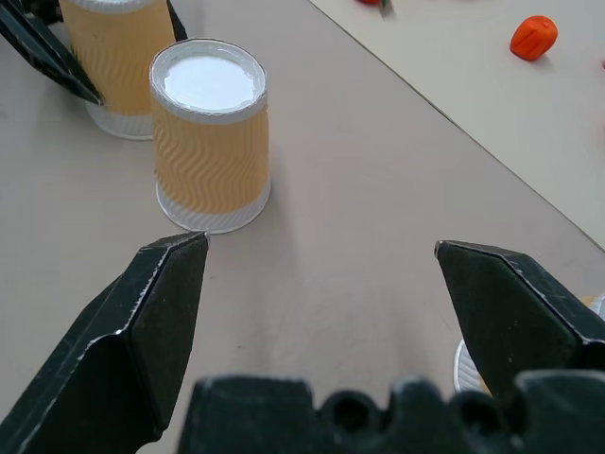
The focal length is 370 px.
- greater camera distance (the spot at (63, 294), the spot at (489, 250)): the spot at (63, 294)
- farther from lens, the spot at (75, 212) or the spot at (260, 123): the spot at (75, 212)
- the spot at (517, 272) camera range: 72 millimetres
